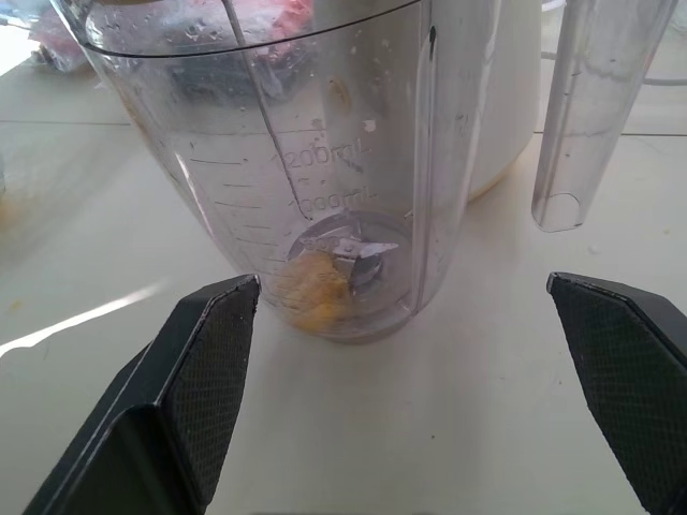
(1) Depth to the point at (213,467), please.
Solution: It's roughly 70 millimeters from the lens.
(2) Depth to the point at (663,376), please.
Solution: It's roughly 64 millimeters from the lens.
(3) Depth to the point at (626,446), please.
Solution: It's roughly 73 millimeters from the lens.
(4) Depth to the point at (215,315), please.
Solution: It's roughly 76 millimeters from the lens.
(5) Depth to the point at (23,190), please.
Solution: It's roughly 336 millimeters from the lens.
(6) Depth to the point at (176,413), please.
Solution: It's roughly 60 millimeters from the lens.
